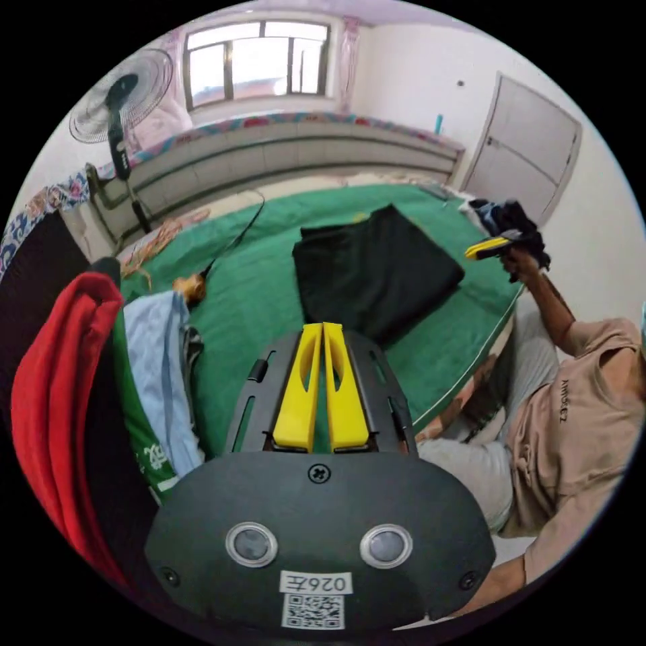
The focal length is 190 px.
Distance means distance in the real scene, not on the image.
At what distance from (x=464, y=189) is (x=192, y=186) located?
2.764 meters

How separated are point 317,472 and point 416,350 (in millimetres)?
306

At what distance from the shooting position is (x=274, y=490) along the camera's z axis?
4.1cm

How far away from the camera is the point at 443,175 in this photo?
62.55 inches

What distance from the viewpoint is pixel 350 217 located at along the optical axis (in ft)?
1.706

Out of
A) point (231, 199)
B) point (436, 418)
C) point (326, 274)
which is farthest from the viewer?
point (231, 199)

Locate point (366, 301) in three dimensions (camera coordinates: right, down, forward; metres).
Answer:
(0.071, -0.049, 0.342)

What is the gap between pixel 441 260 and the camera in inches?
16.64

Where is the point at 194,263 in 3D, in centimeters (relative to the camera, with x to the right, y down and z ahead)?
(-34.0, -16.6, 39.8)

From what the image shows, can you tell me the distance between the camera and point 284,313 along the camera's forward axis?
0.334m

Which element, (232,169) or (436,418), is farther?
(232,169)

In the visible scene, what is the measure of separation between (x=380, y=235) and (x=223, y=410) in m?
0.507

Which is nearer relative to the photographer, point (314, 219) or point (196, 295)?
point (196, 295)

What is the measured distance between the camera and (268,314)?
33.2 cm

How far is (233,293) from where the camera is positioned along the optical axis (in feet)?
1.164

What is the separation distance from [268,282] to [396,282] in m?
0.263

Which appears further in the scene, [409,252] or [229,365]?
[409,252]

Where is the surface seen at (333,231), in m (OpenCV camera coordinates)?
(0.014, -0.231, 0.416)

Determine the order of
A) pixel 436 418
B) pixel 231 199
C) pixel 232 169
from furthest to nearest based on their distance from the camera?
pixel 232 169 → pixel 231 199 → pixel 436 418

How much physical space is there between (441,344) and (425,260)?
0.227 meters

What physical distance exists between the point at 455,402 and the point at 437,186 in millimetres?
1132

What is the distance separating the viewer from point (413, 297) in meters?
0.354

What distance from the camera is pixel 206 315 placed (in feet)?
1.081
